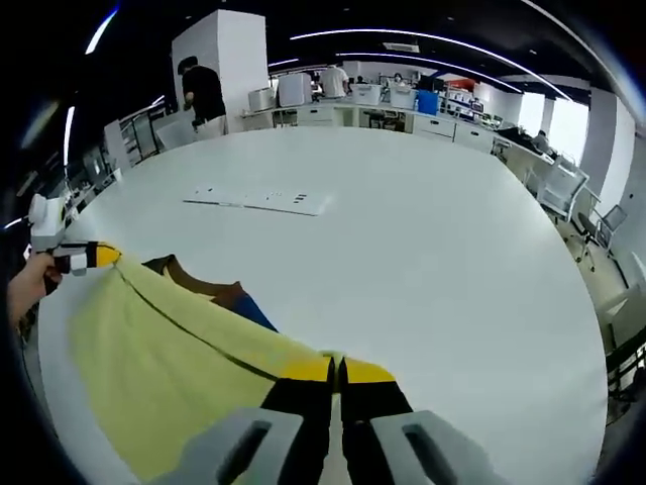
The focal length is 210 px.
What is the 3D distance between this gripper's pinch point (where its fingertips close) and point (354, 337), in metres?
0.021

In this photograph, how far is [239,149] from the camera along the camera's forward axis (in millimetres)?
562

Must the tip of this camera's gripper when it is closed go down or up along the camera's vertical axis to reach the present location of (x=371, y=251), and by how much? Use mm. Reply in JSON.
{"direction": "up", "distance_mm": 63}

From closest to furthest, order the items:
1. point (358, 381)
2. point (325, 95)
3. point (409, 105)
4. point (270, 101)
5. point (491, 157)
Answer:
1. point (358, 381)
2. point (491, 157)
3. point (409, 105)
4. point (270, 101)
5. point (325, 95)

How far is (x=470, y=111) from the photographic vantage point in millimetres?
3266

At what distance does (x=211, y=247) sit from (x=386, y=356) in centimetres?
22.1

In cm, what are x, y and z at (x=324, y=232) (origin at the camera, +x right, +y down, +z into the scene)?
(-1.0, -2.8, 23.6)

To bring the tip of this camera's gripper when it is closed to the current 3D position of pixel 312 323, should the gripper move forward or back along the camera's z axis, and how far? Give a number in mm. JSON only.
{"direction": "forward", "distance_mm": 30}

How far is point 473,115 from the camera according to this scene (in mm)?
3196

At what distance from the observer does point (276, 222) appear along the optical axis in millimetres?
254

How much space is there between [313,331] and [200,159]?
2.341 ft

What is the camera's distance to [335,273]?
0.193 meters

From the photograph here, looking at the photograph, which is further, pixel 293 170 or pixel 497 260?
pixel 293 170

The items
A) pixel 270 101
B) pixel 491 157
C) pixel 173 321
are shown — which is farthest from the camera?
pixel 270 101

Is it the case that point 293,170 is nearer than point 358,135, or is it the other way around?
point 293,170

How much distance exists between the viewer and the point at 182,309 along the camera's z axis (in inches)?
5.70

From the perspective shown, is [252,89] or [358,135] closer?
[358,135]

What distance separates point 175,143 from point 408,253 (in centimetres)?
192.3

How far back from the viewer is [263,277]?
0.629 feet

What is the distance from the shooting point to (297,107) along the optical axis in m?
1.713

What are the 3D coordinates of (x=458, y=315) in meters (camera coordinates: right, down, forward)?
(0.107, 0.049, 0.154)

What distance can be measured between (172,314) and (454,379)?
0.766 ft

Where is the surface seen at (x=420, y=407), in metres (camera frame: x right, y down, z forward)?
(0.057, 0.098, 0.106)

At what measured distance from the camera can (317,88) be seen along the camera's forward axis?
3.226 metres

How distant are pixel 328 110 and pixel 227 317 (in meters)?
2.165

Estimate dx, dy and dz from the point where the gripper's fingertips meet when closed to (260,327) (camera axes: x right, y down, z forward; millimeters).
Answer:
(-60, -8, 5)

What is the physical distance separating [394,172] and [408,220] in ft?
0.534
